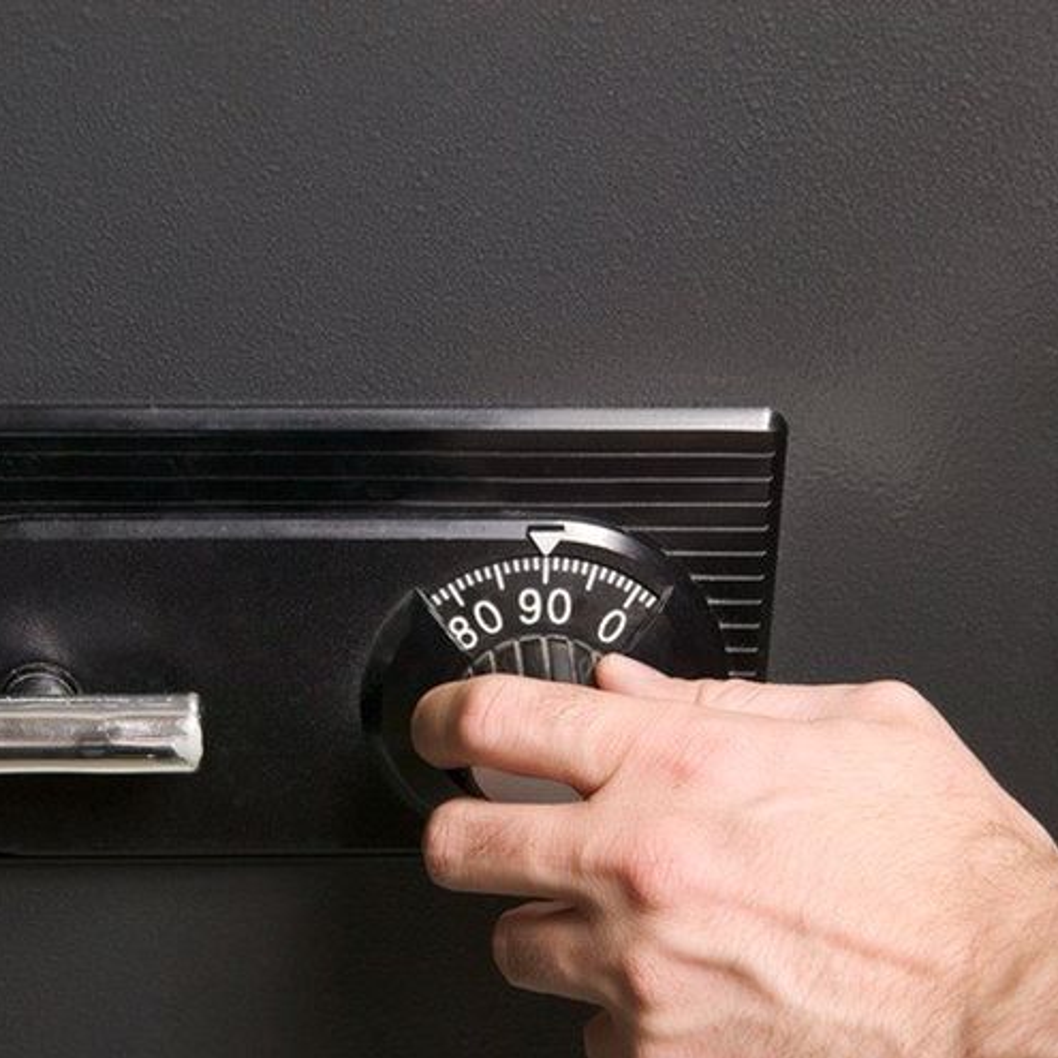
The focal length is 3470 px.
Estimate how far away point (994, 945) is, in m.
0.776
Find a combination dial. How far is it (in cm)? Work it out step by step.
Pixel: (535, 633)
Endpoints: (364, 706), (685, 573)
Size in the image = sqrt((685 - 364)^2 + (706 - 573)^2) = 347 px
True size ≈ 8.2 cm
Distance = focal length * true size / size in the image = 3470 * 8.2 / 347 = 82.0 cm
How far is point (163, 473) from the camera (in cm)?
80.6
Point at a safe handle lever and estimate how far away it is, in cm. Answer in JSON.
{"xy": [35, 734], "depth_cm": 78.2}
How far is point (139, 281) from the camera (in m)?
0.792
